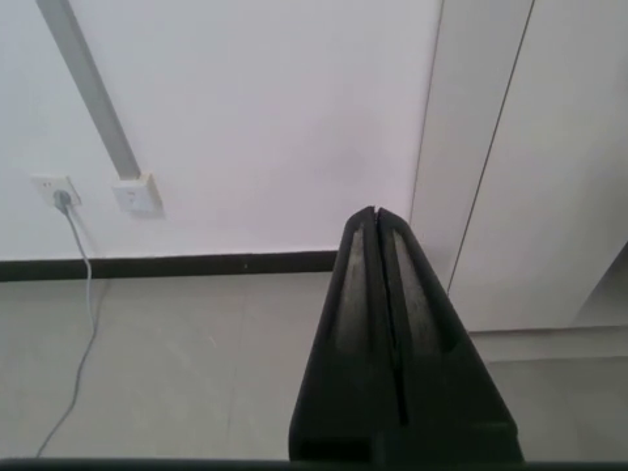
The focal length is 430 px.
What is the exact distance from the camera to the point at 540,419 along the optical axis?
29.02 inches

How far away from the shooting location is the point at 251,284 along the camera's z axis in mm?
936

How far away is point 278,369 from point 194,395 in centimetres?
15.6

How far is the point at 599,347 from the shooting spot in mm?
815

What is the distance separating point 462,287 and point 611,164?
10.00 inches

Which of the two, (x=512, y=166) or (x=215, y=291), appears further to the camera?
(x=215, y=291)

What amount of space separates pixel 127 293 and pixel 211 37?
1.861ft

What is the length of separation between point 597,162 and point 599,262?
0.637 ft

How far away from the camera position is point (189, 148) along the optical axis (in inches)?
29.13

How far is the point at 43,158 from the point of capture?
0.750 metres

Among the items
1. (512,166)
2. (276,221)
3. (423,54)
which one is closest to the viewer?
(512,166)

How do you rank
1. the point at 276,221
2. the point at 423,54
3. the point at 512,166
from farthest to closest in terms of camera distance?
the point at 276,221, the point at 423,54, the point at 512,166

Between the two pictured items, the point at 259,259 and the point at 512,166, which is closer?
the point at 512,166

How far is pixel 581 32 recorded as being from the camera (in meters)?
0.364

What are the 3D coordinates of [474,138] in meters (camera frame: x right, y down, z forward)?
(0.180, -0.110, 0.473)

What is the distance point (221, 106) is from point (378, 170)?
0.952ft

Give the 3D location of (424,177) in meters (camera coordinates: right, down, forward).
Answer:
(0.185, -0.098, 0.710)

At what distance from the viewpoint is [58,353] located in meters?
0.850

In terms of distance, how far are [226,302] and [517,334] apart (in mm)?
592

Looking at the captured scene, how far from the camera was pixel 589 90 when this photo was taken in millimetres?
404

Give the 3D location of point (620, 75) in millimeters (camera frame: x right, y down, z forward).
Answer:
(295, -155, 393)

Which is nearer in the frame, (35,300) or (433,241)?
(433,241)

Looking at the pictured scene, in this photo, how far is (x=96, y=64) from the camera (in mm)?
646
